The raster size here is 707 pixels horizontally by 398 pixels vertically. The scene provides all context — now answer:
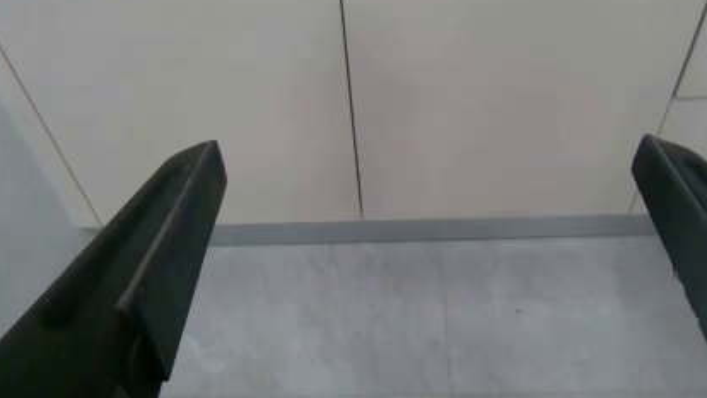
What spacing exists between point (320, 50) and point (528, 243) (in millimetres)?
522

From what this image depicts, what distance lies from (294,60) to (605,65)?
38.3 centimetres

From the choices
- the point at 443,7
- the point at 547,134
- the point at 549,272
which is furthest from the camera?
the point at 549,272

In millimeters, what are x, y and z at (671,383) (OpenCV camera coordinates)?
(458, 266, 758)

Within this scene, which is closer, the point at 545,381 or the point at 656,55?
the point at 656,55

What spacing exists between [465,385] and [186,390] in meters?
0.403

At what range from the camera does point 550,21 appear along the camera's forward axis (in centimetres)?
61.5

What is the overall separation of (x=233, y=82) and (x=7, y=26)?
0.255 m

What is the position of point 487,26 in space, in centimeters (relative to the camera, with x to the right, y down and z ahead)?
(15.7, -20.1, 62.4)

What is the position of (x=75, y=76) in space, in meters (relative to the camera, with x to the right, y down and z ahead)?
(-0.338, -0.151, 0.686)

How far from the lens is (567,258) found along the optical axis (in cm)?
91.7

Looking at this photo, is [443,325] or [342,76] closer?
[342,76]

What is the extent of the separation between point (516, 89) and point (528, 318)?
372mm

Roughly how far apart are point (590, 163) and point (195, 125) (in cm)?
55.4

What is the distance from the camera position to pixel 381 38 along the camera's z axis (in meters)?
0.642

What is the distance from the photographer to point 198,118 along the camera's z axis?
733 mm

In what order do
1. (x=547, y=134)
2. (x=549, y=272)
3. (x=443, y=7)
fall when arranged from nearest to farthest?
(x=443, y=7) → (x=547, y=134) → (x=549, y=272)

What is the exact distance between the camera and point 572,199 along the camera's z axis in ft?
2.709

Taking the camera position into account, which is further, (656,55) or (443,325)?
(443,325)

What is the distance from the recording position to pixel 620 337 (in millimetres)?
809

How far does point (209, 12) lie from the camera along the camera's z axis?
0.624 m

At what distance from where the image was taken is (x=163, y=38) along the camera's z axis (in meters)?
0.648

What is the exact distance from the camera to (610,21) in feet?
2.008
